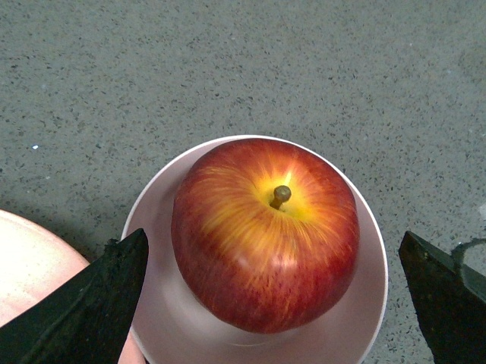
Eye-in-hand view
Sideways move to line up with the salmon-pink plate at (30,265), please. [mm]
left: 110
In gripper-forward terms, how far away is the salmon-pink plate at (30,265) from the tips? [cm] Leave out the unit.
2.5
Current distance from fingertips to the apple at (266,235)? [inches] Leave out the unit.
0.2
